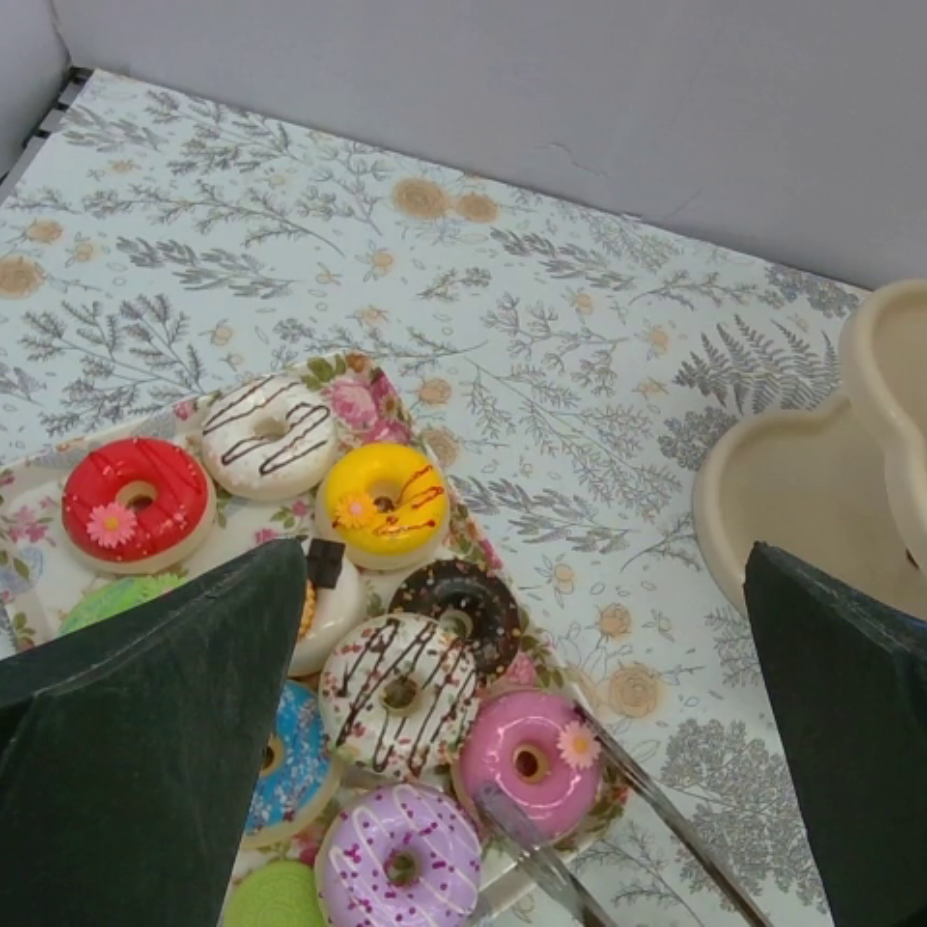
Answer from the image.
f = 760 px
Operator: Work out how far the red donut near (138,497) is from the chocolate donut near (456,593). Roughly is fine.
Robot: 6 inches
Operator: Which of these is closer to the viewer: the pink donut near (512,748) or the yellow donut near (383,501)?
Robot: the pink donut
